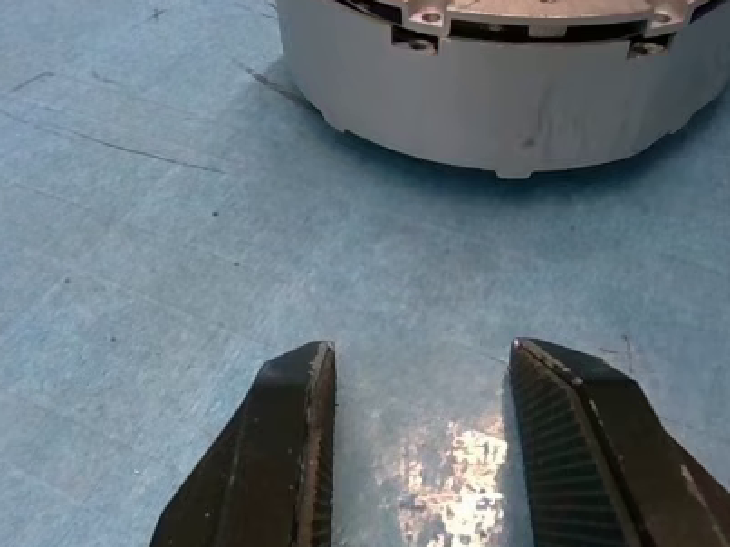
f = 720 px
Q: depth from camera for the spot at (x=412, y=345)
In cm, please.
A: About 11.0 centimetres from the camera.
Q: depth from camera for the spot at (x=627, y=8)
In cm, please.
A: About 10.5 centimetres from the camera.
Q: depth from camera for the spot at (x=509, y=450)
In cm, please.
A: About 9.8 centimetres from the camera.
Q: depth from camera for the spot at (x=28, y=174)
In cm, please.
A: About 14.0 centimetres from the camera.
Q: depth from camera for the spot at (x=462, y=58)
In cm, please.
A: About 11.1 centimetres from the camera.
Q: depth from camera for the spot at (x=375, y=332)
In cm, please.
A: About 11.2 centimetres from the camera.
